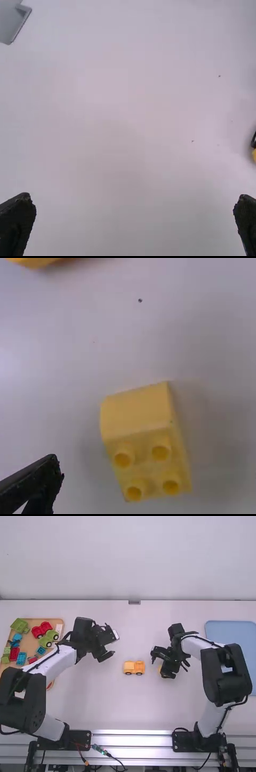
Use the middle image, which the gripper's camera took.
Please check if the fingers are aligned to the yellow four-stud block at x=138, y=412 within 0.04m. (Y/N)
Y
